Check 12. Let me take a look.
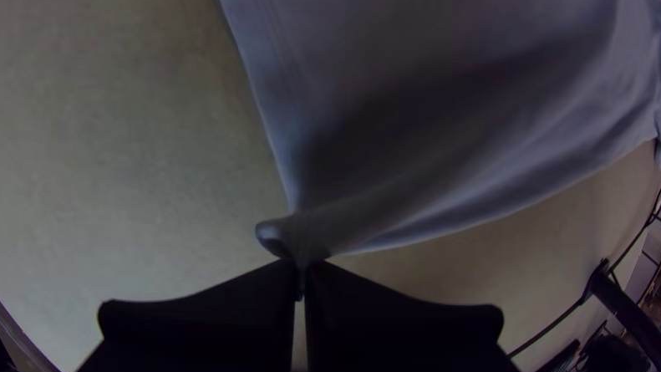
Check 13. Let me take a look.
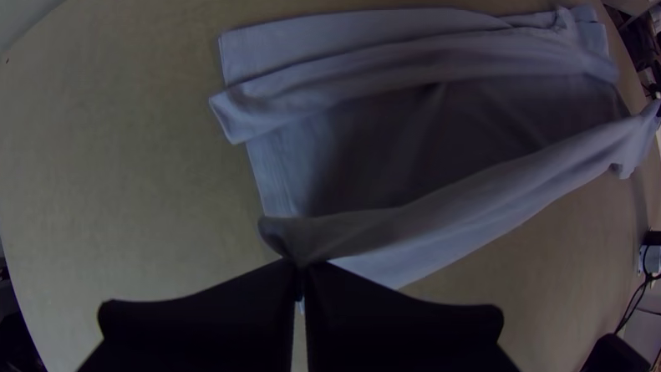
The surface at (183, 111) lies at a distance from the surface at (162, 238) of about 104 mm.
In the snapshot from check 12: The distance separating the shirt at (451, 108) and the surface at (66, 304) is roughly 265 mm.
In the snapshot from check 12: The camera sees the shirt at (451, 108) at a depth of 118 mm.
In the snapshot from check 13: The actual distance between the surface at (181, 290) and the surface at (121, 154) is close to 125 mm.
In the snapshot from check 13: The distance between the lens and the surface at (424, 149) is 216 mm.
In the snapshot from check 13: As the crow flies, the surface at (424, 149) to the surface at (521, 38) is 200 mm.
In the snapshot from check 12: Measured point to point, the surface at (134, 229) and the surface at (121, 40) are 91 mm apart.
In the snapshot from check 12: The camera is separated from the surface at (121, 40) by 88 mm.
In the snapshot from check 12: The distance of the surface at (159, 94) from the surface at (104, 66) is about 33 mm.
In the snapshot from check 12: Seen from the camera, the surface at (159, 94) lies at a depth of 100 mm.
